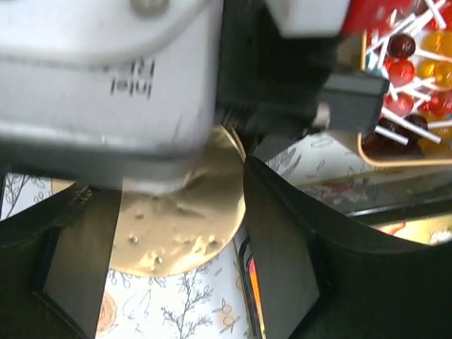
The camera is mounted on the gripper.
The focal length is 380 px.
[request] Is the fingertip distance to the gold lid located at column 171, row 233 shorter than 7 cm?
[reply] Yep
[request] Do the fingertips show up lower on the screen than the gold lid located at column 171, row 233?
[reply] Nope
